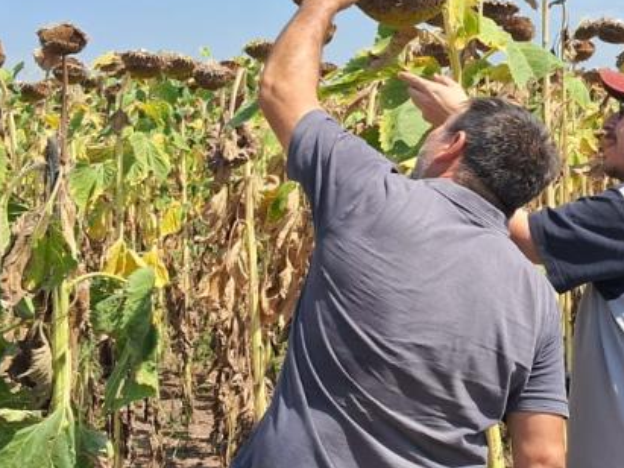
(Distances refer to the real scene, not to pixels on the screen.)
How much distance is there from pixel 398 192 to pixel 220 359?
3.92 m

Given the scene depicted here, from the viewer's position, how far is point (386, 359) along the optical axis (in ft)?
6.57

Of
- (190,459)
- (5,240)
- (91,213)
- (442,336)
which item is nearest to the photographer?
(442,336)

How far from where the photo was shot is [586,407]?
2.46 metres

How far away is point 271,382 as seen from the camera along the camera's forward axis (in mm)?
5607

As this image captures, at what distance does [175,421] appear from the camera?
26.0ft

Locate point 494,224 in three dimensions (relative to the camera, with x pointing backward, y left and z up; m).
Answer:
(-2.10, -0.32, 0.02)

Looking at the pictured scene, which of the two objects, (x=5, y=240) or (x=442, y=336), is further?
(x=5, y=240)

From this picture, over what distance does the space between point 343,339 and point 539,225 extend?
0.55 metres

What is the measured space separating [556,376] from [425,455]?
11.5 inches

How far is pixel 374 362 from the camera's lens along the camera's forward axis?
201 centimetres

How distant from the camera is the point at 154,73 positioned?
5.00 metres

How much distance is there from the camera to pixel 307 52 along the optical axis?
2142mm

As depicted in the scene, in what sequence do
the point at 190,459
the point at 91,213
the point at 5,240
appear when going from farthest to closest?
the point at 190,459 > the point at 91,213 > the point at 5,240

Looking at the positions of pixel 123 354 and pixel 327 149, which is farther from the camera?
pixel 123 354

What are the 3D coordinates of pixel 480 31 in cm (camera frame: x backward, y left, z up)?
(-273, -39, 47)

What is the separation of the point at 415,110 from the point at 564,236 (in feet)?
1.96

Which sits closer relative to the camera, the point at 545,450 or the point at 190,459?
the point at 545,450

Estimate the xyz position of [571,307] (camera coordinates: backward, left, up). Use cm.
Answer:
(-559, -124, -35)

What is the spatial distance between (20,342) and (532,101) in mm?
3127

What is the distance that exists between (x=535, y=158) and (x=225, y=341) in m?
3.49

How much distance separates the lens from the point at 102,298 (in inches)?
133

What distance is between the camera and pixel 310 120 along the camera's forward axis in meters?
2.09
